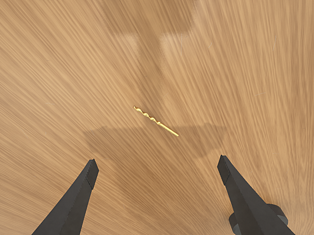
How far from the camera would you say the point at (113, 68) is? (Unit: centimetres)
around 12.8 cm
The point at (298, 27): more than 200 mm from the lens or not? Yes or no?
no
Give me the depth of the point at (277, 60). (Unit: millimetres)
around 127 mm
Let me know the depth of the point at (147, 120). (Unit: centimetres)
around 15.8 cm
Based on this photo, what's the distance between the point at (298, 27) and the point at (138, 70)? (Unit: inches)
around 4.7 in
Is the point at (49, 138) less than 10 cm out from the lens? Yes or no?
no
